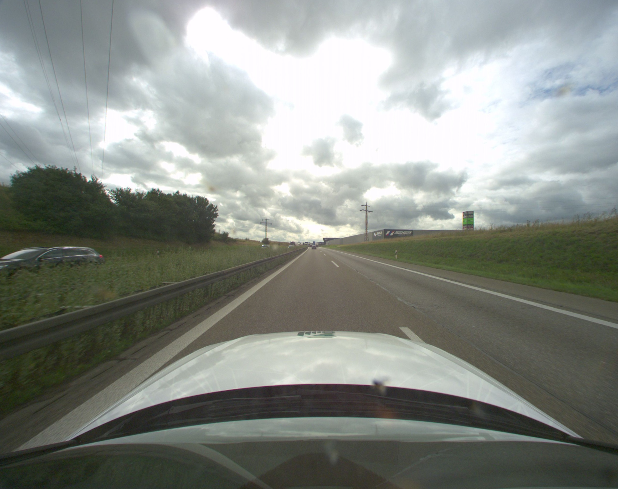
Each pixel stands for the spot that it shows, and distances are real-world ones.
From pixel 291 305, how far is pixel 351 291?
8.05ft

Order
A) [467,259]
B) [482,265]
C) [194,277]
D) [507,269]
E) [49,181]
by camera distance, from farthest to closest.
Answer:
[49,181] → [467,259] → [482,265] → [507,269] → [194,277]

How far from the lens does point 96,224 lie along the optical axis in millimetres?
22615

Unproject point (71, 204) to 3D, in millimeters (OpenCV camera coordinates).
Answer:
(-21828, -3421, 20840)

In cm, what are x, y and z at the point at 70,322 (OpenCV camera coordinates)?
(-297, 95, 282)

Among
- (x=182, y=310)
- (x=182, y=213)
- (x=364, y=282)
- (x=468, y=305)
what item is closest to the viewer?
(x=182, y=310)

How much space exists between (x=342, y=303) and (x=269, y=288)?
3256 mm

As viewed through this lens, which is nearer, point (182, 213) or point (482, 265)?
point (482, 265)

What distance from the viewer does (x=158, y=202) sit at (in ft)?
114

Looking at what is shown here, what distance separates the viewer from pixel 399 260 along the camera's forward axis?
72.0 ft

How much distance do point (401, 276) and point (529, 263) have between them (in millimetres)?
7105

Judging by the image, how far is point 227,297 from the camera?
7.07m

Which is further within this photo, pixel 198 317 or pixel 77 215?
pixel 77 215

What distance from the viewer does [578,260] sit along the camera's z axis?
9828 millimetres

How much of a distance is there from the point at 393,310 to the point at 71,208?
1132 inches

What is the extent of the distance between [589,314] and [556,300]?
1325mm

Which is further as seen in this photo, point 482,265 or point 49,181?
point 49,181

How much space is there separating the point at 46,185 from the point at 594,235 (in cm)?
3823

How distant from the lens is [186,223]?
37.3m

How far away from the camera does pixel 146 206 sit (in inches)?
1139

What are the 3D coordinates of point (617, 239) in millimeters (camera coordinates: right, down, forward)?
(12324, -131, 9373)

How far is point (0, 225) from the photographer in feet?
54.1

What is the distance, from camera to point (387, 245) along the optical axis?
36728 millimetres
